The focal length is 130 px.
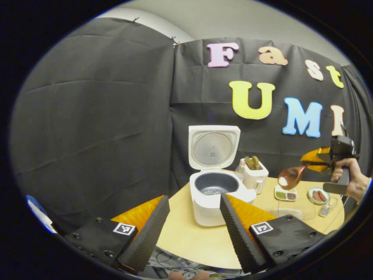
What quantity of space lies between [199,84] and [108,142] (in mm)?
859

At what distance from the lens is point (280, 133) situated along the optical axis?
2.440ft

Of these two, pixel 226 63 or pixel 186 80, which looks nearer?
pixel 226 63

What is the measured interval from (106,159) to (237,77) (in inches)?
44.78

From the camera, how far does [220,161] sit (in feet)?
2.084

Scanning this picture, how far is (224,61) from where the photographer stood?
0.826 meters

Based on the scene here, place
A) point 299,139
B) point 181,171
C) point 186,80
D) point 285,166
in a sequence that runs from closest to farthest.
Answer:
1. point 299,139
2. point 285,166
3. point 186,80
4. point 181,171

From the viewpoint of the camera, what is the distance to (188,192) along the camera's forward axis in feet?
2.194

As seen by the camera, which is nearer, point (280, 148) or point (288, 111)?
point (288, 111)

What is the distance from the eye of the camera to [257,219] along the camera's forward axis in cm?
7.0

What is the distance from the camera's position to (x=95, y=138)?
55.8 centimetres

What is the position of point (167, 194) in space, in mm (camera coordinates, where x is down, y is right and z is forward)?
(594, -191, 1100)

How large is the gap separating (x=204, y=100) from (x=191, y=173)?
0.746 m

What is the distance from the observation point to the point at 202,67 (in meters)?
0.927

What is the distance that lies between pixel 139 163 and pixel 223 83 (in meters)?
0.956

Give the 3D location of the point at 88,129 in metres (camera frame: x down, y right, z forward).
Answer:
(-0.069, -0.533, 0.515)

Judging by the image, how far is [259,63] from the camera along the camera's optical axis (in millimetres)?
682
